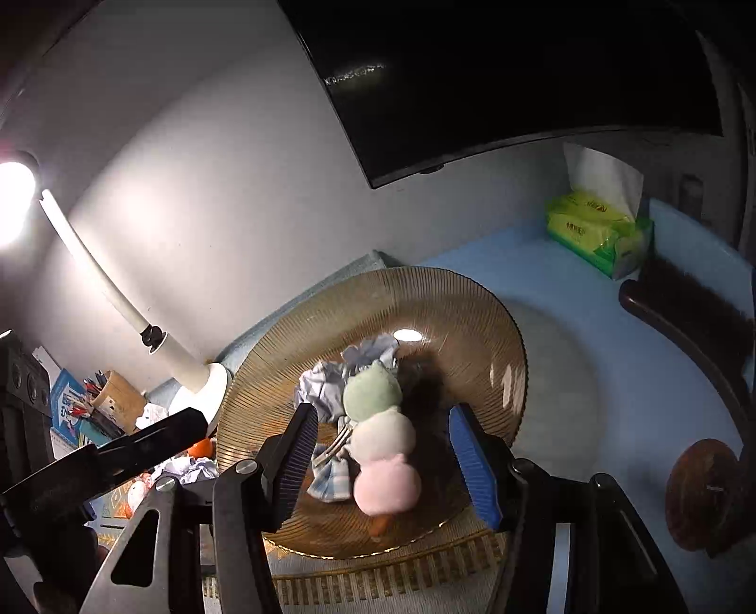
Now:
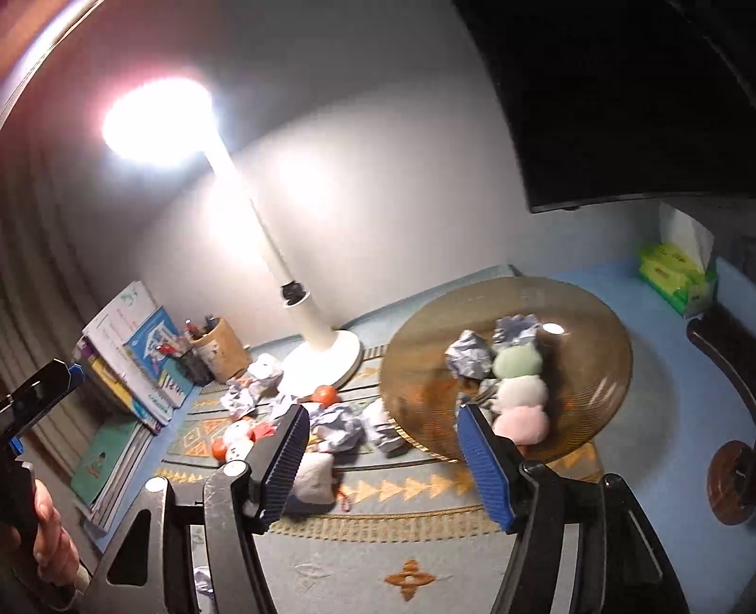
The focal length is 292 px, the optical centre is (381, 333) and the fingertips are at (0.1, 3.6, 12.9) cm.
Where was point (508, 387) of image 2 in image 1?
[359, 434]
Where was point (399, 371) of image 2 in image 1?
[250, 415]
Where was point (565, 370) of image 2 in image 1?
[449, 386]
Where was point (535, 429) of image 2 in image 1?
[395, 491]
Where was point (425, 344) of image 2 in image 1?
[273, 378]
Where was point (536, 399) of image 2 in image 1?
[396, 446]
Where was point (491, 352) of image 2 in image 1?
[342, 387]
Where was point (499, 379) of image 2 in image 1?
[353, 419]
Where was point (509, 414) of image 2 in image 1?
[362, 471]
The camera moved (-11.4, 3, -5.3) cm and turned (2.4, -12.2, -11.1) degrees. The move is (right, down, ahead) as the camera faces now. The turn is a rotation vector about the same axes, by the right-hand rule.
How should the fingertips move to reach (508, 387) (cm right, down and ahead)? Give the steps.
In image 1: (359, 434)
Lens distortion: too large to triangulate
Depth by eye ≈ 27.2 cm
Right of the camera ≈ 12.9 cm
Down from the camera ≈ 5.5 cm
Offset = (right, down, depth) - fingertips = (12.9, 5.5, 27.2) - (0.1, 3.6, 12.9) = (12.8, 1.9, 14.3) cm
Would the fingertips close on that exact spot? no
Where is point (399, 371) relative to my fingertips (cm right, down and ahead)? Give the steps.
In image 1: (250, 415)
Lens distortion: too large to triangulate
Depth by eye ≈ 33.0 cm
Right of the camera ≈ 2.2 cm
Down from the camera ≈ 4.4 cm
Offset = (right, down, depth) - fingertips = (2.2, 4.4, 33.0) - (0.1, 3.6, 12.9) = (2.1, 0.8, 20.1) cm
Would the fingertips close on that exact spot? no
